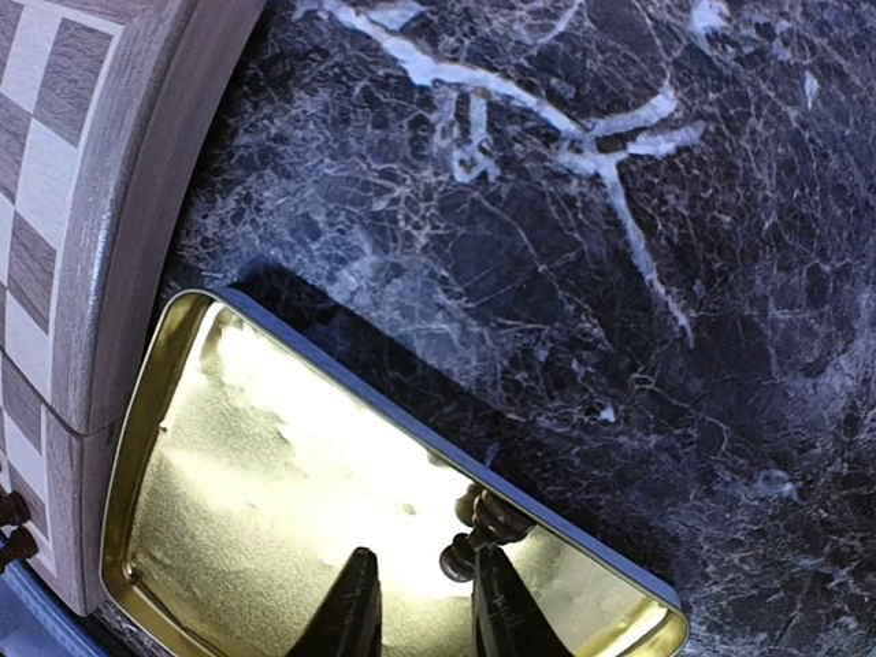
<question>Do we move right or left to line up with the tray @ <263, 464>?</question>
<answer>left</answer>
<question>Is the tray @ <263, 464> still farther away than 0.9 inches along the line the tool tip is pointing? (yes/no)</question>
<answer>Yes</answer>
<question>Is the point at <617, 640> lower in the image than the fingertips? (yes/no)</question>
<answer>Yes</answer>
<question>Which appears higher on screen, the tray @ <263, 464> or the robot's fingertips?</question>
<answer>The tray @ <263, 464></answer>
